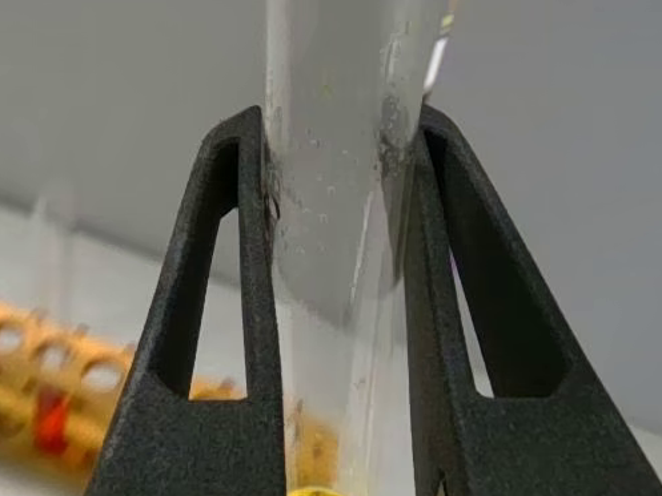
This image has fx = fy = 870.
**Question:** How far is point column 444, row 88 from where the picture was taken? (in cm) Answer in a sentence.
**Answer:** Point column 444, row 88 appears at a camera distance of 53.5 cm.

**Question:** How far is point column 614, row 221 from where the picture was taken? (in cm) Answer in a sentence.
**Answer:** Point column 614, row 221 appears at a camera distance of 55.8 cm.

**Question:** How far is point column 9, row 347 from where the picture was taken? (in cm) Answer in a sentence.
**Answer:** Point column 9, row 347 appears at a camera distance of 45.4 cm.

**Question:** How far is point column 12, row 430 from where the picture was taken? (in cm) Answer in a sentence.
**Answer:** Point column 12, row 430 appears at a camera distance of 50.6 cm.

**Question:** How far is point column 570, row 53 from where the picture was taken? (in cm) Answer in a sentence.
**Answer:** Point column 570, row 53 appears at a camera distance of 50.4 cm.

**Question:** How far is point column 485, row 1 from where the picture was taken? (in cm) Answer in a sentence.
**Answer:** Point column 485, row 1 appears at a camera distance of 50.0 cm.

